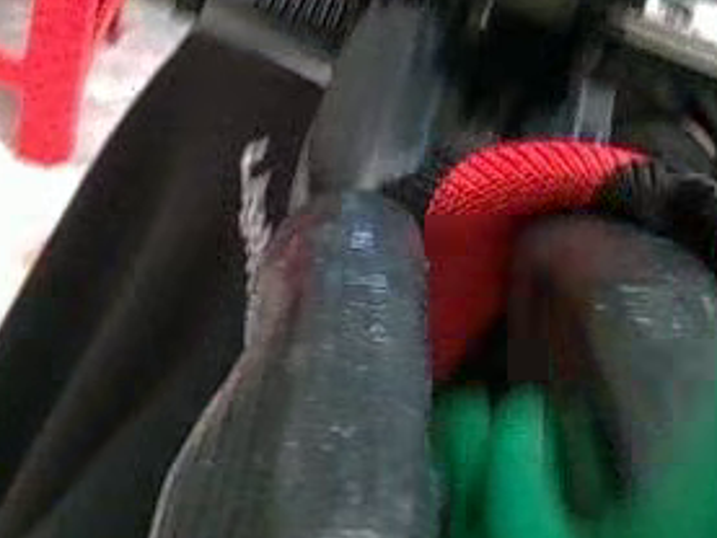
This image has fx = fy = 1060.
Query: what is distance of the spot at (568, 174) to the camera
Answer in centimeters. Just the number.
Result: 8.7
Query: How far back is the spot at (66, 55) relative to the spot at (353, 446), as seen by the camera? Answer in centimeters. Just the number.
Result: 111.1
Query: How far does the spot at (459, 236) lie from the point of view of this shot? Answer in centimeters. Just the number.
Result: 9.2
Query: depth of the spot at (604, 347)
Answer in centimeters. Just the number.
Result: 6.7
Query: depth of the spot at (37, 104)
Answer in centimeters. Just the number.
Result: 122.1
